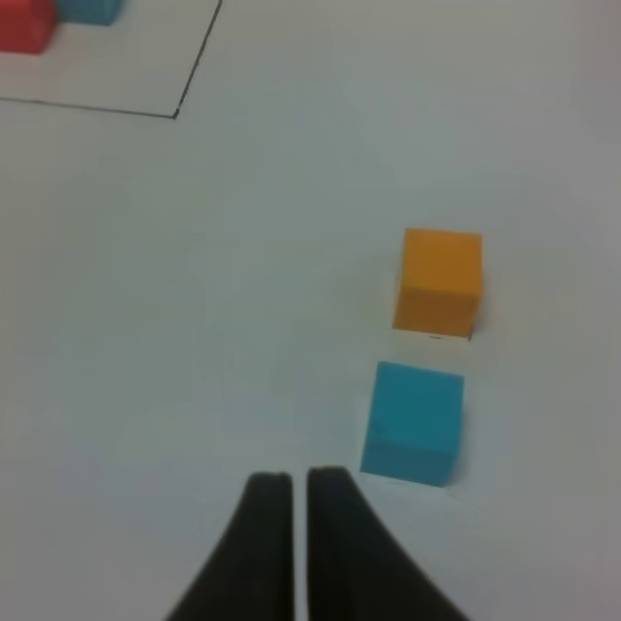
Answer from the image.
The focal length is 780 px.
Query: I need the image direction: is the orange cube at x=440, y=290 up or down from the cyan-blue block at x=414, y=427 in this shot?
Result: up
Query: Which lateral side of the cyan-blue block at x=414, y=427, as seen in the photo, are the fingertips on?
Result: left
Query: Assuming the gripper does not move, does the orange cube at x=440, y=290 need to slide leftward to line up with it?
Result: yes
